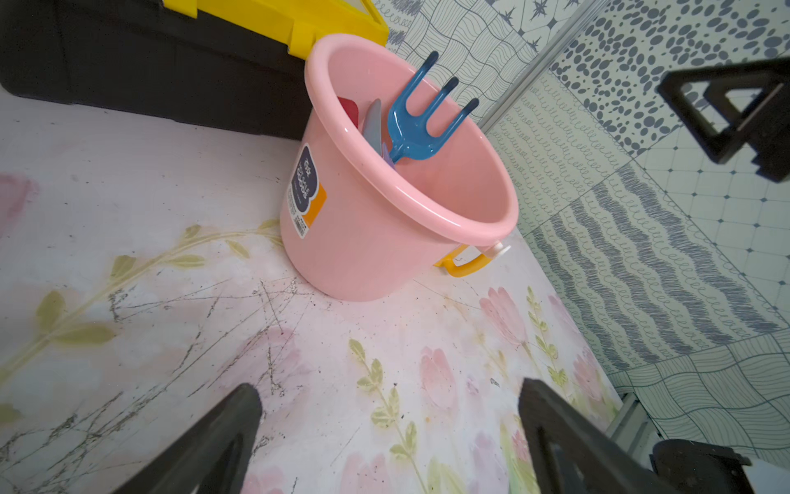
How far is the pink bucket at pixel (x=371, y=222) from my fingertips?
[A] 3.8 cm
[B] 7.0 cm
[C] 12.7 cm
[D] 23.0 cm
[C]
